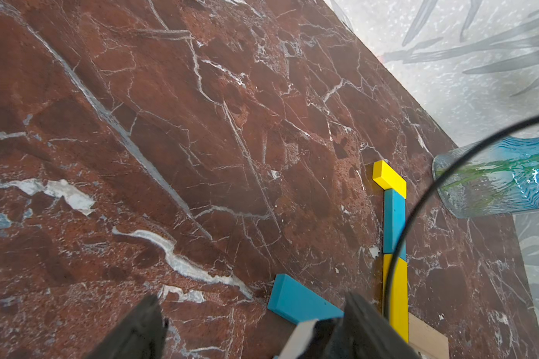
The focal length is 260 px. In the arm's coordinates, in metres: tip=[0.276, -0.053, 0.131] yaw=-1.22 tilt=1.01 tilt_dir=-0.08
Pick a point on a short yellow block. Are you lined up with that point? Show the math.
Short yellow block: pixel (389, 178)
Spot straight below the gripper: (159, 295)
Gap right in the picture: about 0.310 m
Gap up in the picture: about 0.138 m
Picture right, in the arm's axes = (cos(yaw), sin(yaw)) = (cos(-1.22), sin(-1.22)) = (0.344, -0.939)
Picture up, in the arm's axes = (-sin(yaw), cos(yaw)) = (0.939, 0.344)
Move = gap right * picture right + gap up * picture up = 0.310 * (0.344, -0.939) + 0.138 * (0.939, 0.344) = (0.236, -0.244) m
New position = tip + move = (0.276, -0.053) + (0.236, -0.244) = (0.512, -0.297) m
Distance to move = sqrt(0.236^2 + (-0.244)^2) = 0.339 m
Lined up (within 0.02 m)? 0.339 >= 0.02, so no
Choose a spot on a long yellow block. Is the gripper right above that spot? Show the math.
Long yellow block: pixel (395, 290)
Spot straight below the gripper: (159, 295)
Gap right in the picture: about 0.278 m
Gap up in the picture: about -0.002 m
Picture right, in the arm's axes = (cos(yaw), sin(yaw)) = (cos(-1.22), sin(-1.22)) = (0.344, -0.939)
Picture up, in the arm's axes = (-sin(yaw), cos(yaw)) = (0.939, 0.344)
Move = gap right * picture right + gap up * picture up = 0.278 * (0.344, -0.939) + (-0.002) * (0.939, 0.344) = (0.094, -0.262) m
New position = tip + move = (0.276, -0.053) + (0.094, -0.262) = (0.370, -0.315) m
Distance to move = sqrt(0.094^2 + (-0.262)^2) = 0.278 m
Lined up (within 0.02 m)? 0.278 >= 0.02, so no
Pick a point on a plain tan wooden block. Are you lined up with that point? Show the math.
Plain tan wooden block: pixel (429, 343)
Spot straight below the gripper: (159, 295)
Gap right in the picture: about 0.332 m
Gap up in the picture: about -0.059 m
Picture right, in the arm's axes = (cos(yaw), sin(yaw)) = (cos(-1.22), sin(-1.22)) = (0.344, -0.939)
Picture up, in the arm's axes = (-sin(yaw), cos(yaw)) = (0.939, 0.344)
Move = gap right * picture right + gap up * picture up = 0.332 * (0.344, -0.939) + (-0.059) * (0.939, 0.344) = (0.059, -0.332) m
New position = tip + move = (0.276, -0.053) + (0.059, -0.332) = (0.335, -0.385) m
Distance to move = sqrt(0.059^2 + (-0.332)^2) = 0.337 m
Lined up (within 0.02 m)? 0.337 >= 0.02, so no
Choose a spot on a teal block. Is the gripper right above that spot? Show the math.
Teal block: pixel (394, 221)
Spot straight below the gripper: (159, 295)
Gap right in the picture: about 0.303 m
Gap up in the picture: about 0.078 m
Picture right, in the arm's axes = (cos(yaw), sin(yaw)) = (cos(-1.22), sin(-1.22)) = (0.344, -0.939)
Picture up, in the arm's axes = (-sin(yaw), cos(yaw)) = (0.939, 0.344)
Move = gap right * picture right + gap up * picture up = 0.303 * (0.344, -0.939) + 0.078 * (0.939, 0.344) = (0.177, -0.258) m
New position = tip + move = (0.276, -0.053) + (0.177, -0.258) = (0.453, -0.311) m
Distance to move = sqrt(0.177^2 + (-0.258)^2) = 0.313 m
Lined up (within 0.02 m)? 0.313 >= 0.02, so no
